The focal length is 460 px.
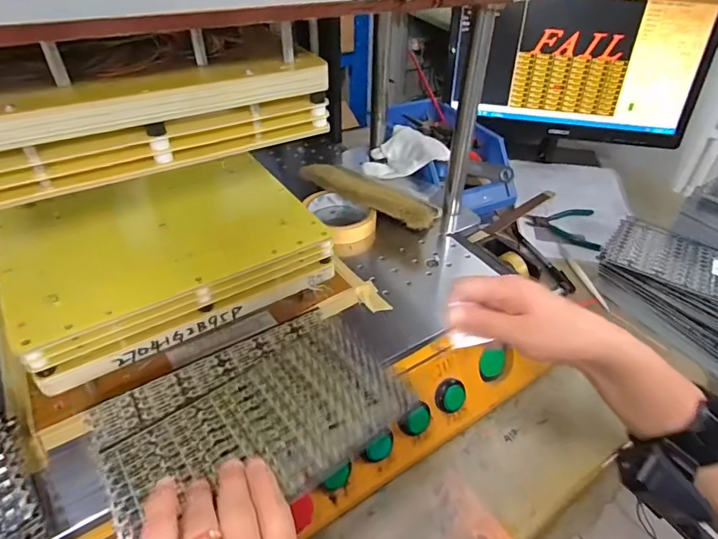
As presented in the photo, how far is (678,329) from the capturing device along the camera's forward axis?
0.532 m

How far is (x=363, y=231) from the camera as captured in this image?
558 mm

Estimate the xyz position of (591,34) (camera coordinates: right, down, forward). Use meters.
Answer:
(0.387, -0.390, 0.730)

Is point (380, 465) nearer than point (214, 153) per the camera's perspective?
No

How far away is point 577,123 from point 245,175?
624mm

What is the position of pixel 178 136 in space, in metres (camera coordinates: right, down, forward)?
(-0.115, -0.085, 0.308)

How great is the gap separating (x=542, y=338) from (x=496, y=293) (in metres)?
0.047

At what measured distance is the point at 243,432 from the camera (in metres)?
0.329

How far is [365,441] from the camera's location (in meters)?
0.313

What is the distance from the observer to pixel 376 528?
1.305 feet

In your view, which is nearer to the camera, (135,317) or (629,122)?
(135,317)

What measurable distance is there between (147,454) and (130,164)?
191mm

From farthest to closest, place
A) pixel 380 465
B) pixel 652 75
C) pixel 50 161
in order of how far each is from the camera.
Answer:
pixel 652 75 > pixel 380 465 > pixel 50 161

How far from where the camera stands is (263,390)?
0.357 meters

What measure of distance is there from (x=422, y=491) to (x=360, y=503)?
5.9 cm

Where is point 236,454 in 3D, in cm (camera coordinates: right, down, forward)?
(-8.0, 12.3, 31.4)

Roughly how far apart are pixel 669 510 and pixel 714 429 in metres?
0.068

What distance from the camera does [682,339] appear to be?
0.531 m

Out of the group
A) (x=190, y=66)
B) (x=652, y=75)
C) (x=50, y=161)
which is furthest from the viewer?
(x=652, y=75)

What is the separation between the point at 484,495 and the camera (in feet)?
1.372

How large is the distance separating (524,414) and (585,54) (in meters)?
0.623

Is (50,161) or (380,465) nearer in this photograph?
(50,161)

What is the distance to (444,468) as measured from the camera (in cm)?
43.1
